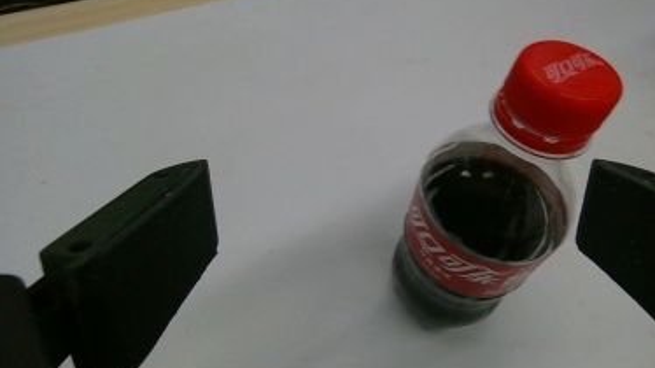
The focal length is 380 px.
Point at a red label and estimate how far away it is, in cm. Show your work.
Position in the image: (478, 277)
Edges: (406, 226), (520, 283)
Span in pixels = sqrt((520 - 406)^2 + (283 - 226)^2) = 127 px
True span ≈ 5.4 cm
Depth = focal length * true span / span in pixels = 380 * 5.4 / 127 = 16.2 cm
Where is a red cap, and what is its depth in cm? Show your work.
Position in the image: (556, 100)
Edges: (523, 146), (587, 49)
Span in pixels = sqrt((587 - 523)^2 + (146 - 49)^2) = 116 px
True span ≈ 4.1 cm
Depth = focal length * true span / span in pixels = 380 * 4.1 / 116 = 13.4 cm
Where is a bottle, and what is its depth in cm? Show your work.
Position in the image: (491, 205)
Edges: (451, 136), (563, 237)
Span in pixels = sqrt((563 - 451)^2 + (237 - 136)^2) = 151 px
True span ≈ 6.2 cm
Depth = focal length * true span / span in pixels = 380 * 6.2 / 151 = 15.6 cm
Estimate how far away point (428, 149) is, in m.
0.303
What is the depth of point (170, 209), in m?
0.073
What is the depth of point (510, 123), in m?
0.138
